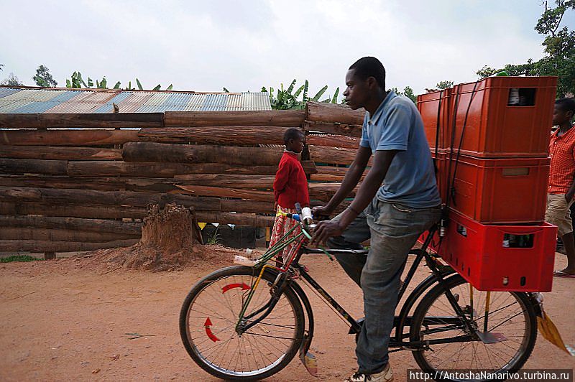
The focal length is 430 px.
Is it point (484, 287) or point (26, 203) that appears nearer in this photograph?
point (484, 287)

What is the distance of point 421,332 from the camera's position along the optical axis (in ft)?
9.62

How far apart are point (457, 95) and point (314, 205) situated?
3.96 meters

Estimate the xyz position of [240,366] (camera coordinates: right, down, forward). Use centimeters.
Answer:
(-35, 130, 317)

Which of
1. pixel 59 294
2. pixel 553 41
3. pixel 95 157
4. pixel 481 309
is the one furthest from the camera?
pixel 553 41

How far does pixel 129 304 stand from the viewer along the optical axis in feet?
14.8

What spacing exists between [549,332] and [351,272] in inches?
51.1

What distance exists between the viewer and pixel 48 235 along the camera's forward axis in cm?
677

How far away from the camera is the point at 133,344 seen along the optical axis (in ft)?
11.8

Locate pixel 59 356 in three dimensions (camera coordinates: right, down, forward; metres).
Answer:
(-1.82, 1.32, 3.40)

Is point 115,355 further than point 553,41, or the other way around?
point 553,41

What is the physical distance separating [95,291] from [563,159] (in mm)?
5597

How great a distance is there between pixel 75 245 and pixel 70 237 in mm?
154

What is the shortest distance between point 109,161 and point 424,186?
540 centimetres

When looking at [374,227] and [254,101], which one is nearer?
[374,227]

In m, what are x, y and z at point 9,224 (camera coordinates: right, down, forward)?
(-4.40, 0.53, 6.78)

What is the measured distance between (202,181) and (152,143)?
0.93m

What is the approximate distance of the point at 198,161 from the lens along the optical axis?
256 inches

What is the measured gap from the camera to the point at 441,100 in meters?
2.90

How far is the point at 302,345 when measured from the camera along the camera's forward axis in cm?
296

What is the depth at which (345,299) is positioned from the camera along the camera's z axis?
4.73m

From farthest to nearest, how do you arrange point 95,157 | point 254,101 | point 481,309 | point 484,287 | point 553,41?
1. point 553,41
2. point 254,101
3. point 95,157
4. point 481,309
5. point 484,287

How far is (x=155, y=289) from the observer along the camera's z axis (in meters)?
4.97
